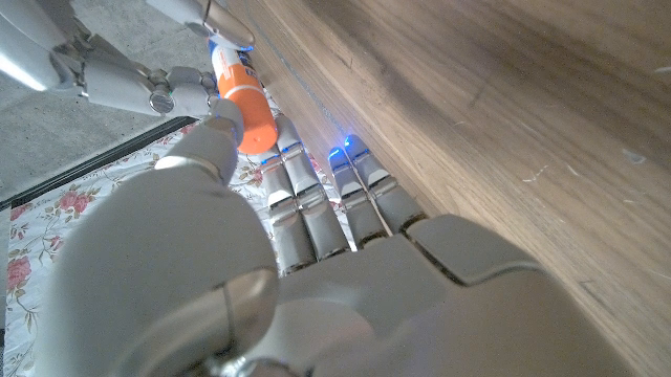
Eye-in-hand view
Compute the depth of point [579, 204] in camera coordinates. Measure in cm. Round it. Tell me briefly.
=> 14 centimetres from the camera.
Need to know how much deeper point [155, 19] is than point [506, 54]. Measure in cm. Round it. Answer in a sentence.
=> Depth difference is 49 centimetres.
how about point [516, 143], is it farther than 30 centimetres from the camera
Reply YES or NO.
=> NO
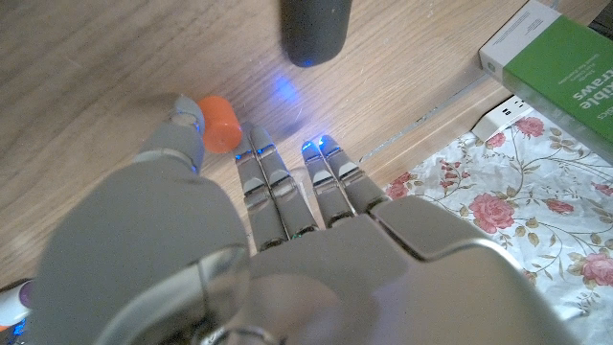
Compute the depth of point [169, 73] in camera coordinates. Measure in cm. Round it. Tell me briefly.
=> 12 centimetres from the camera.
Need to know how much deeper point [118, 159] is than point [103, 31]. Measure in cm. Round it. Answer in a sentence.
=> Depth difference is 5 centimetres.
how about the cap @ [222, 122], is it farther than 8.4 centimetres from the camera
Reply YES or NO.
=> YES
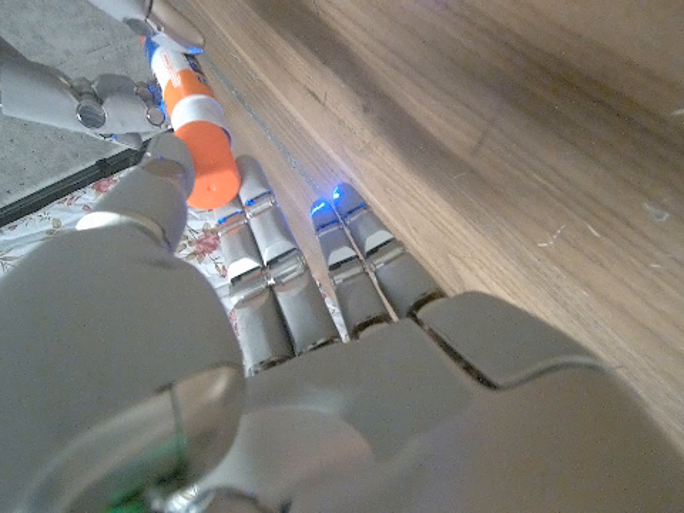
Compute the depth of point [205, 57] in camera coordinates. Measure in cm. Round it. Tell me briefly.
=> 51 centimetres from the camera.
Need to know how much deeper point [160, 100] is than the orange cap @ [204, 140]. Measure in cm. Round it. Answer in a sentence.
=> Depth difference is 4 centimetres.
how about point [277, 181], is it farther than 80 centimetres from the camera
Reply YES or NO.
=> NO
